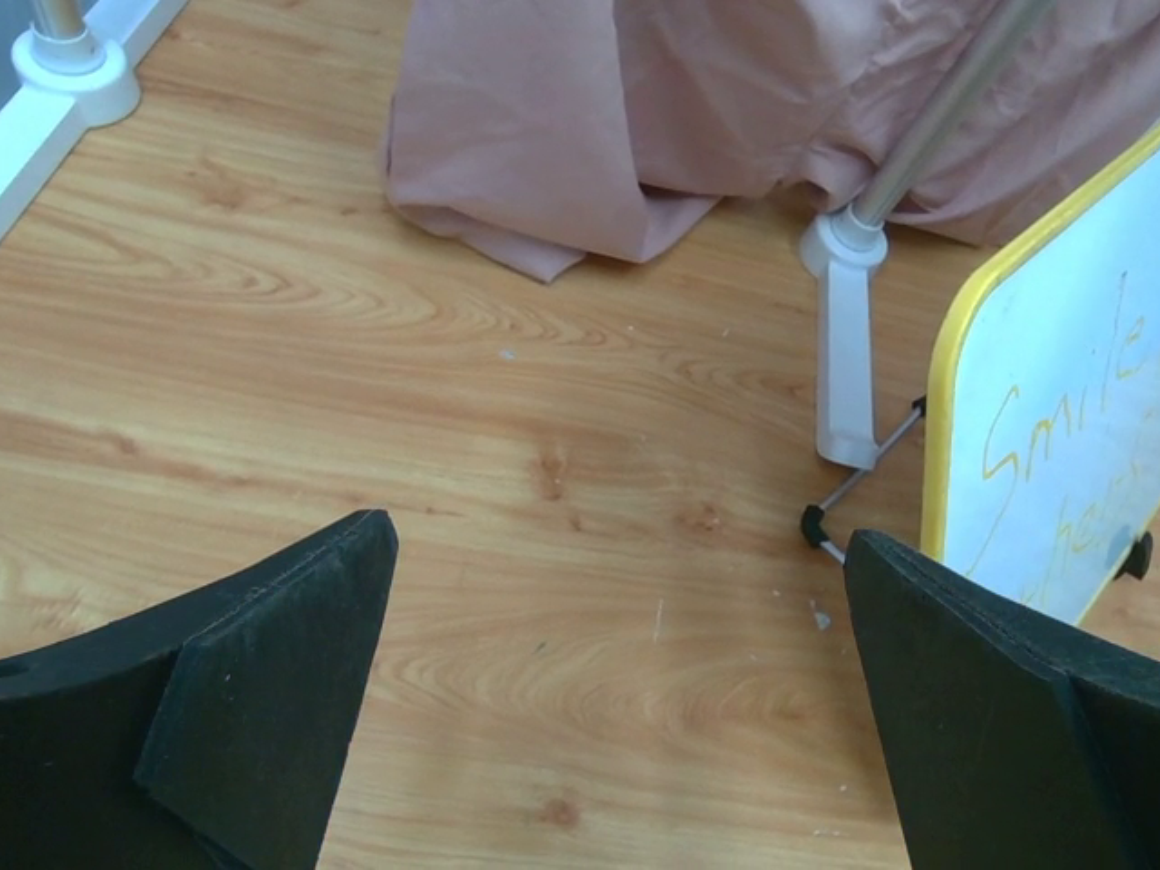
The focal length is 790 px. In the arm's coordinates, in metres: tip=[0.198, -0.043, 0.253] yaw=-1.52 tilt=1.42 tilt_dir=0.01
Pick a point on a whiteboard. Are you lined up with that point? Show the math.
Whiteboard: at (1084, 325)
Spot straight below the gripper: (483, 754)
Gap right in the image ≈ 0.178 m
Gap up in the image ≈ 0.121 m
Image right, in the arm's axes = (cos(yaw), sin(yaw)) = (cos(-1.52), sin(-1.52)) = (0.051, -0.999)
Image up, in the arm's axes = (-sin(yaw), cos(yaw)) = (0.999, 0.051)
Move = gap right × image right + gap up × image up = 0.178 × (0.051, -0.999) + 0.121 × (0.999, 0.051) = (0.130, -0.172) m
Target = tip + move = (0.198, -0.043) + (0.130, -0.172) = (0.328, -0.215) m
Length of the move = √(0.130² + (-0.172)²) = 0.216 m
Lined up (within 0.02 m)? 0.216 ≥ 0.02, so no
